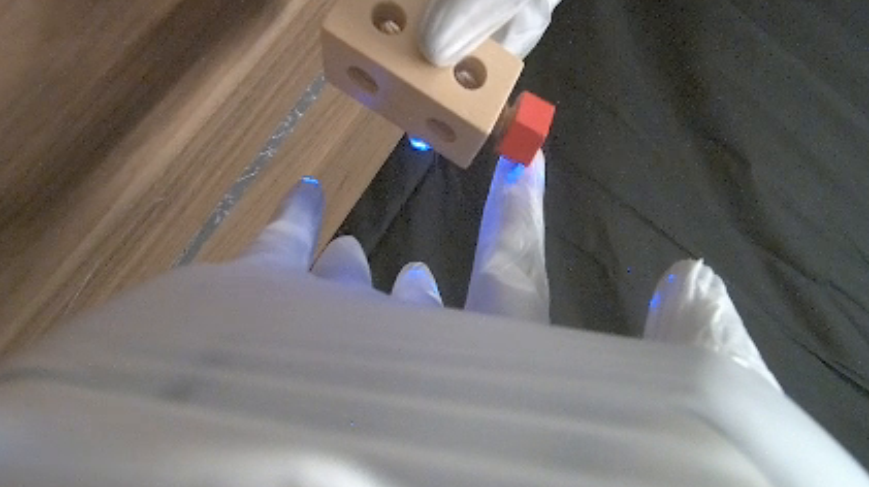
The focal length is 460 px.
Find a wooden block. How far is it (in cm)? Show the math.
Location: (442, 102)
Edge pixels: (333, 9), (496, 118)
Size in the image = sqrt((496 - 333)**2 + (118 - 9)**2) = 196 px
Physical size ~ 4.9 cm
Distance from the camera = focal length * physical size / size in the image = 460 * 4.9 / 196 = 11.5 cm
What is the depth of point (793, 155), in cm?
70.0
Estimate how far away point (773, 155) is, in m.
0.69
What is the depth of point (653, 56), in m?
0.70
